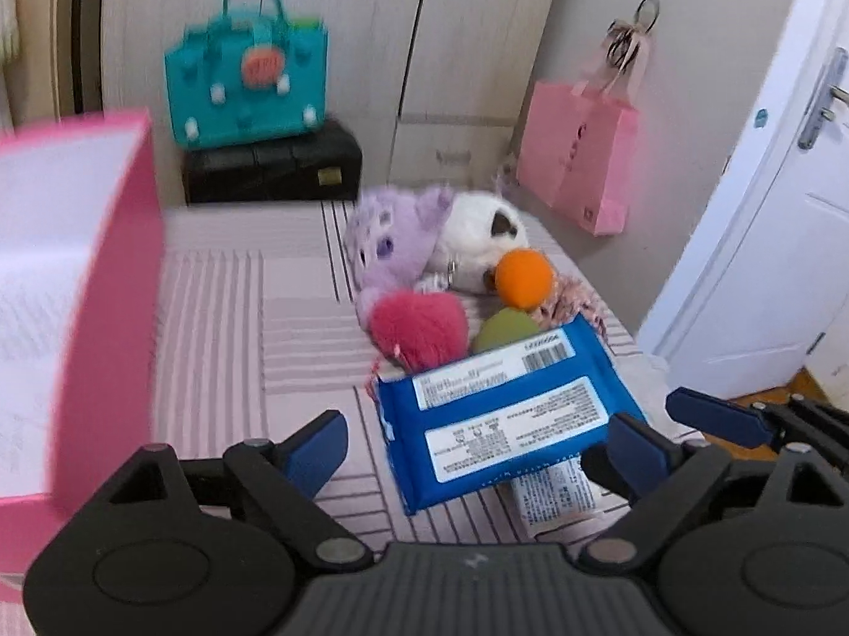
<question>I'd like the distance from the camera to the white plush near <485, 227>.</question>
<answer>31.8 cm</answer>
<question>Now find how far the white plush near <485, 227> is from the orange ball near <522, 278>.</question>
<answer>4.8 cm</answer>
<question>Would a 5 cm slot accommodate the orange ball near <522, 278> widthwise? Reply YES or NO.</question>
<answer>YES</answer>
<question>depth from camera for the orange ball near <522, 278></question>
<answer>29.8 cm</answer>
